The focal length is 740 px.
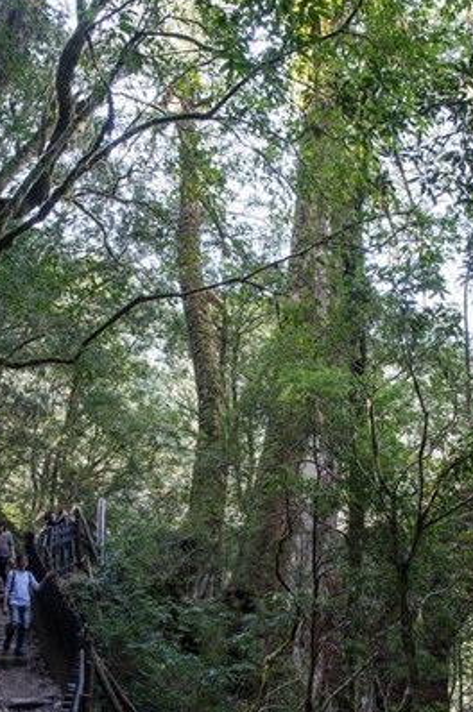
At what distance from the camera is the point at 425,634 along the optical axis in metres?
6.66

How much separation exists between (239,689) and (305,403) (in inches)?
134

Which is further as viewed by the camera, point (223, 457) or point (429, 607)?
point (223, 457)

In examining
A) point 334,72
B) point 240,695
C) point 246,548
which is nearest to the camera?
point 334,72

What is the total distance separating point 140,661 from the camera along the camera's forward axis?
798 cm

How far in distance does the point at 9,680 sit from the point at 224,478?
4.20 metres

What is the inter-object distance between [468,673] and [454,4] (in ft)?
30.7

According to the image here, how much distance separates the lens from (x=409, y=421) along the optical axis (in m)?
6.86

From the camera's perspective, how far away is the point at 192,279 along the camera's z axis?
12704 millimetres

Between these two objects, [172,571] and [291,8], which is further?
[172,571]

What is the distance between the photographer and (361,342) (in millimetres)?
7014

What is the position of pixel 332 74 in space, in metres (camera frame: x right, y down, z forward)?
(0.83, -2.43, 6.55)

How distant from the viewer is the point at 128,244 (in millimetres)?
13125

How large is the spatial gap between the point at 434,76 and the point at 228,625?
640cm

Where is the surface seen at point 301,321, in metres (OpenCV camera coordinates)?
(0.68, -0.36, 7.72)

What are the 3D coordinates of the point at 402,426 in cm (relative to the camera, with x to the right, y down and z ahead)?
(161, 69, 710)

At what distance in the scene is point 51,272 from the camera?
867 centimetres

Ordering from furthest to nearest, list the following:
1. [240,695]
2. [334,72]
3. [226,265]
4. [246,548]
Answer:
[226,265] > [246,548] > [240,695] > [334,72]

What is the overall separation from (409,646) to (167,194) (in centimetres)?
910

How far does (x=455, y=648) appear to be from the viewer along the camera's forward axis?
8222 millimetres

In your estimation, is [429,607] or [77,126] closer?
[429,607]

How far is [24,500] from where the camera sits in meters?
31.0

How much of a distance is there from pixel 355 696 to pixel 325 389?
2799 mm
